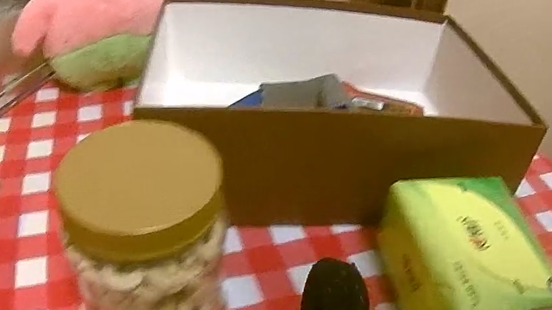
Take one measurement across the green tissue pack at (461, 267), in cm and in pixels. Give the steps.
True size ≈ 11.7 cm
Endpoints: (395, 304), (530, 230)
Size in pixels = √((530 − 395)² + (304 − 230)²) = 154 px
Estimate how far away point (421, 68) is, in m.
0.624
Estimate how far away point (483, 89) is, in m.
0.514
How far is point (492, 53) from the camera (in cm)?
88.0
